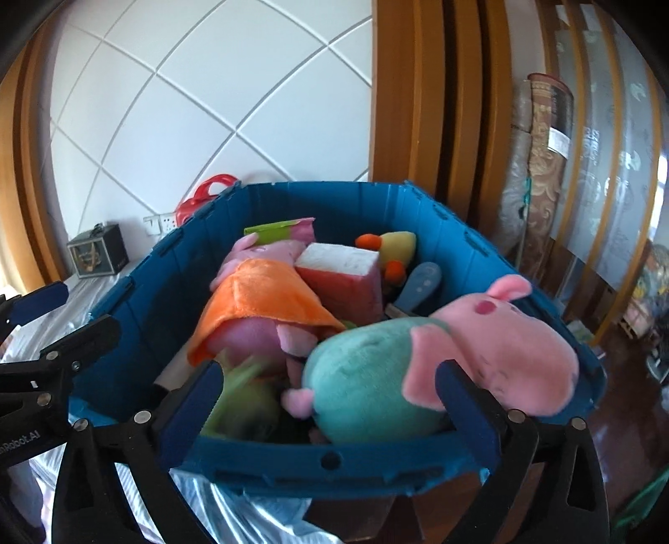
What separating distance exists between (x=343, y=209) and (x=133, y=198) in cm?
82.0

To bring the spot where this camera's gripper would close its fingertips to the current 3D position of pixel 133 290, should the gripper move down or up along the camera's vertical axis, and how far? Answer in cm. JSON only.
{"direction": "up", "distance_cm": 3.2}

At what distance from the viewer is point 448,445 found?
0.313ft

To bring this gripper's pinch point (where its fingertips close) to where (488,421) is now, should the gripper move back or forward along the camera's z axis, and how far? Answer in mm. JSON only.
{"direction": "back", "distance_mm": 68}

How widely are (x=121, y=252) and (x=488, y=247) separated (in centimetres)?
119.4

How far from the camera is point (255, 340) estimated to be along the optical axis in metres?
0.19

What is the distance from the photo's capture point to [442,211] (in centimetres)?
37.4

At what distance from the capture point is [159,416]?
0.208 ft

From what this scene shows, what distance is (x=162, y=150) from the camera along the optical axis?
0.67 m

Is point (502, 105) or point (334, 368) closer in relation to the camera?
point (334, 368)

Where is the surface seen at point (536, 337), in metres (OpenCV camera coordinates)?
(0.124, 0.031, 0.115)

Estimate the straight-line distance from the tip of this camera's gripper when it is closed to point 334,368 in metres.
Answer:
0.02

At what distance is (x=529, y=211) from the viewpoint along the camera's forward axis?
758mm

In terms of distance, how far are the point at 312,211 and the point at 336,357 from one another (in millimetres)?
490

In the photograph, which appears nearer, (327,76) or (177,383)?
(177,383)

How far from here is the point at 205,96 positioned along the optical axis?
60.3 centimetres

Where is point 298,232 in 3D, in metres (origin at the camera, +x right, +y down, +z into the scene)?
(-0.041, -0.072, 0.340)

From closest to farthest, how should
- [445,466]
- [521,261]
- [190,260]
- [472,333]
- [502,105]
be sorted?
[445,466]
[472,333]
[190,260]
[502,105]
[521,261]

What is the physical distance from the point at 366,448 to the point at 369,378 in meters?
0.04

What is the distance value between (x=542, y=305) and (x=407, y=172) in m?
0.67

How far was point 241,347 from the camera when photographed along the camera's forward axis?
0.19 meters

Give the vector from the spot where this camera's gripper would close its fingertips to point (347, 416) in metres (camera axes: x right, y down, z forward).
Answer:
(0.009, 0.035, -0.001)

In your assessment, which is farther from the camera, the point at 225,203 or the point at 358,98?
the point at 358,98

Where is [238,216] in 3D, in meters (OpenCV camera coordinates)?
(-0.189, -0.145, 0.502)

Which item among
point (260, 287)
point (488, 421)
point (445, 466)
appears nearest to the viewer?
point (488, 421)

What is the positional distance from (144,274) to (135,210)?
84.2 centimetres

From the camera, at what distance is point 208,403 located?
0.299 ft
